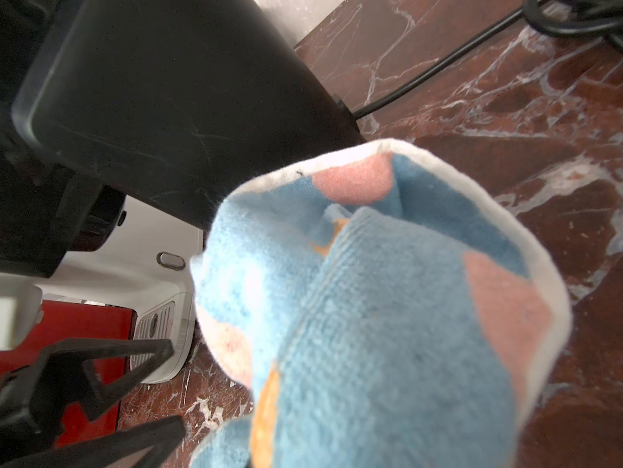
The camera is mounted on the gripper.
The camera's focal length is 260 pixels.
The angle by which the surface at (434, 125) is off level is 0°.
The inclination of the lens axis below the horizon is 46°.
